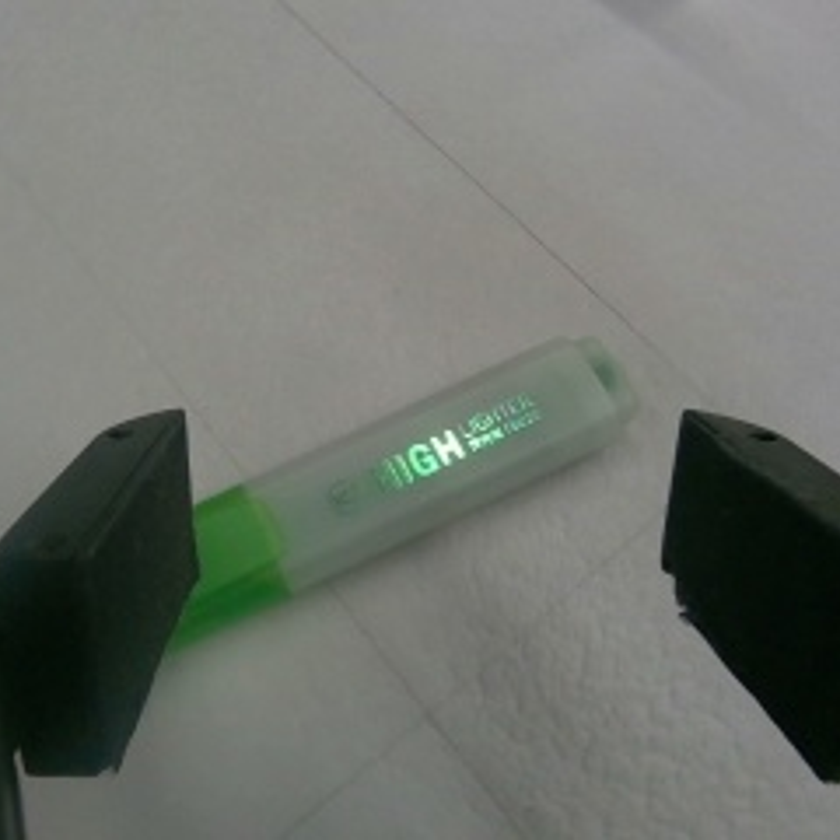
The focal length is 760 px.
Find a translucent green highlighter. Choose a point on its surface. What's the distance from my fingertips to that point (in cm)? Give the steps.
Where the fingertips would meet: pixel (422, 463), depth ≈ 11.2 cm
Translucent green highlighter: pixel (530, 414), depth ≈ 15.4 cm
Forward = object depth - fingertip depth = 15.4 - 11.2 = 4.2 cm
Right of the fingertips ≈ 2.5 cm
Down from the fingertips ≈ -0.7 cm
Distance = √(forward² + right² + down²) = √(4.2² + 2.5² + (-0.7)²) = 4.9 cm
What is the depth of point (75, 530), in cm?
7.0
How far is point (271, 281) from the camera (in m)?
0.184
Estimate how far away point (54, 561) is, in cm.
6.6
